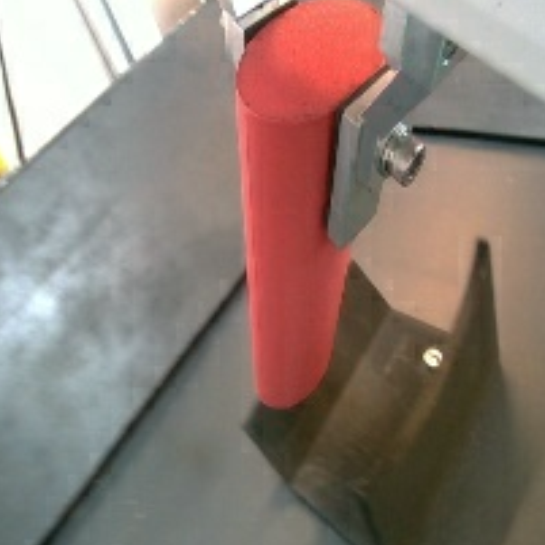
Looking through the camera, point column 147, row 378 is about 362 millimeters away.
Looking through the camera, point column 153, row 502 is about 307 millimeters away.
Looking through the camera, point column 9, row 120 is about 464 millimeters away.
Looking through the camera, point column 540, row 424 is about 230 millimeters away.
